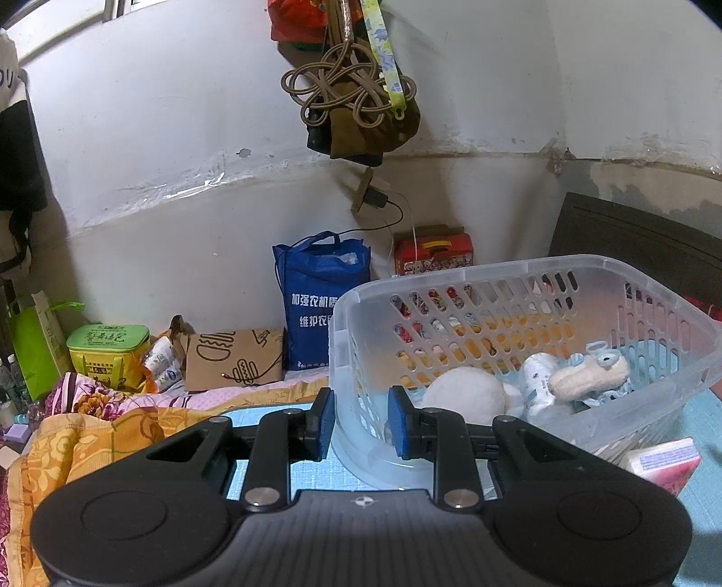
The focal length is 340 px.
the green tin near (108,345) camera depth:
74.9 centimeters
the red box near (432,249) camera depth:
100.8 centimeters
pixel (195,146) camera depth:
74.1 centimeters
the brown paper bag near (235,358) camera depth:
90.5 centimeters
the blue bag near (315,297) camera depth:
86.2 centimeters
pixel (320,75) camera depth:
59.8 centimeters
